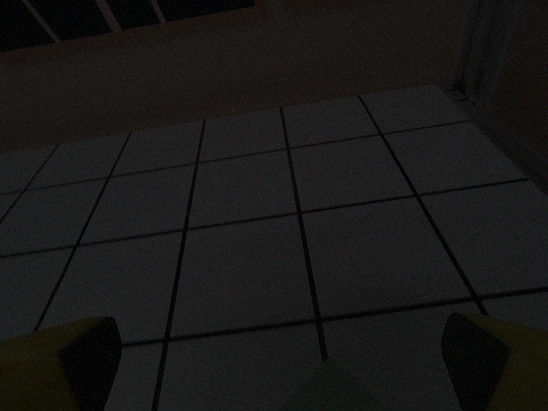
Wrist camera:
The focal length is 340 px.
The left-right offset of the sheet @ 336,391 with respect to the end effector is 3.2 cm right.
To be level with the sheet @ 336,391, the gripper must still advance 5.3 cm.
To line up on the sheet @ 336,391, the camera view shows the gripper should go down.
